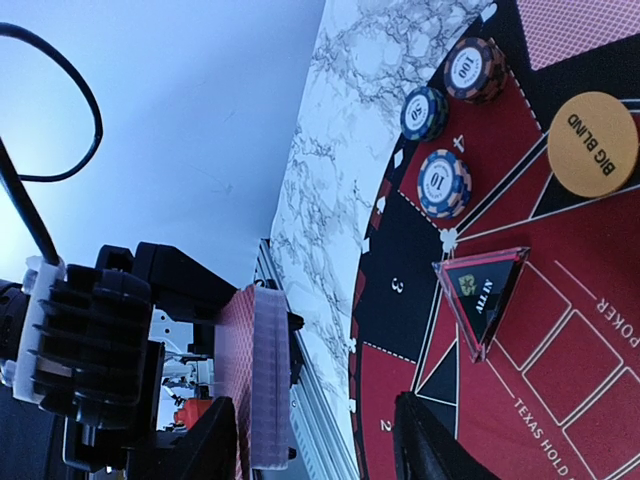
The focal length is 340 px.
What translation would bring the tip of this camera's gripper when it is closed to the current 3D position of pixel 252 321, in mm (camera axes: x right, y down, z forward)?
(-21, -24, 18)

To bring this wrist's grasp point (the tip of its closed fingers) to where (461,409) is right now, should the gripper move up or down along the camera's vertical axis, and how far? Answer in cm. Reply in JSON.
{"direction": "down", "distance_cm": 5.3}

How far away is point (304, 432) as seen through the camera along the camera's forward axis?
0.410 metres

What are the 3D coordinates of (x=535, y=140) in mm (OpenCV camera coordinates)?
(115, -50, 148)

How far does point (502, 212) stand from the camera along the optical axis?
0.169 metres

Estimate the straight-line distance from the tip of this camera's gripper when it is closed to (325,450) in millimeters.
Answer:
327

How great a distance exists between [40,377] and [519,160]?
0.691 ft

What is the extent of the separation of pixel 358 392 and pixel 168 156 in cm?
49.0

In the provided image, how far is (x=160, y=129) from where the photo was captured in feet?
1.735

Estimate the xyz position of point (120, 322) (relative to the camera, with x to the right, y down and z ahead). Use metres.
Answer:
(-0.038, 0.017, 0.060)

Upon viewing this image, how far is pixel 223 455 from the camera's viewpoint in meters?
0.078

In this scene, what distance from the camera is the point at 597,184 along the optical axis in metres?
0.113

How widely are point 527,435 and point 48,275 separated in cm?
20.9

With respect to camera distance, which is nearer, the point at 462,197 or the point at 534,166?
the point at 534,166

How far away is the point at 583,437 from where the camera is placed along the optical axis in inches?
4.05

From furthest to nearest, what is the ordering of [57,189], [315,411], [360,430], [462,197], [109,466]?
1. [57,189]
2. [315,411]
3. [360,430]
4. [462,197]
5. [109,466]

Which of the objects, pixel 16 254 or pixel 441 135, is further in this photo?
pixel 16 254

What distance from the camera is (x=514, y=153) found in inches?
6.36

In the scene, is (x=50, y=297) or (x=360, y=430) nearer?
(x=50, y=297)

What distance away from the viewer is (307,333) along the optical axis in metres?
0.430

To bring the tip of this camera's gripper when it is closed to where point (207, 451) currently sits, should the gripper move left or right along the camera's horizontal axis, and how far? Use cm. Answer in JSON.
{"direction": "left", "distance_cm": 2.5}

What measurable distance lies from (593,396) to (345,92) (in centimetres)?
36.7

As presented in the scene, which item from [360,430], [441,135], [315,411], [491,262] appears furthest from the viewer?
[315,411]

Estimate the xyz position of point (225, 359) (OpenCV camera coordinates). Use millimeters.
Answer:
(-37, 52, 139)

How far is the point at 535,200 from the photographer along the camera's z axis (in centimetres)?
14.8

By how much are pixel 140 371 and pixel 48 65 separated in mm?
610

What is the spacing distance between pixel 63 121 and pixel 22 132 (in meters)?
0.091
